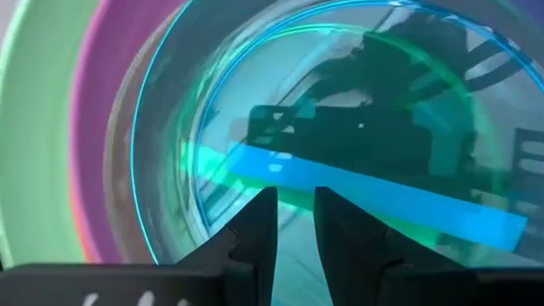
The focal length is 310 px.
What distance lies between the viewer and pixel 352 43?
116 mm

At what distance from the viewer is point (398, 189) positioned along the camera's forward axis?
11.5 centimetres

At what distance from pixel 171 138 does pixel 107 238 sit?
0.048 meters

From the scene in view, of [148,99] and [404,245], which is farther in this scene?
[148,99]

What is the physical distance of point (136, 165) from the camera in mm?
129

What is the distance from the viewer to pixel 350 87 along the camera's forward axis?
0.383 ft

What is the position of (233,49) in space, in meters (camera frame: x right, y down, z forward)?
(-0.015, -0.041, 0.123)

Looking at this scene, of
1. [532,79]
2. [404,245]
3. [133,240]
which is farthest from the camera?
[133,240]

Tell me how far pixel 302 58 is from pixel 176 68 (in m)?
0.050

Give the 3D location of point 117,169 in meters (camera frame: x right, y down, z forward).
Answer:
(-0.064, 0.007, 0.127)

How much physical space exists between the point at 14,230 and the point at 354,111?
15.6cm

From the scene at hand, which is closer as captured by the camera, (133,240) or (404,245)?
(404,245)

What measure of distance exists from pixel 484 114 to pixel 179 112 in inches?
4.57

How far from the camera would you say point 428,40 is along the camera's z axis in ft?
0.367

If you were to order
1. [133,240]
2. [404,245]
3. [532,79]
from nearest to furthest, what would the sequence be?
[404,245] → [532,79] → [133,240]

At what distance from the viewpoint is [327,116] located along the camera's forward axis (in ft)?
0.387

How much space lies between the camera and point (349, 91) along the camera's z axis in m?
0.117

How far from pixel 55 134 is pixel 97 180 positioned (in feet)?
0.097

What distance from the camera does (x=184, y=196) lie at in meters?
0.132

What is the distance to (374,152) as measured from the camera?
116mm

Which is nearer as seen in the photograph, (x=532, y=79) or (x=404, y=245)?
(x=404, y=245)

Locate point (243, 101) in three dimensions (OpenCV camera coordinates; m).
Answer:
(-0.011, -0.021, 0.123)

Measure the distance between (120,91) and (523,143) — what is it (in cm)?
15.0
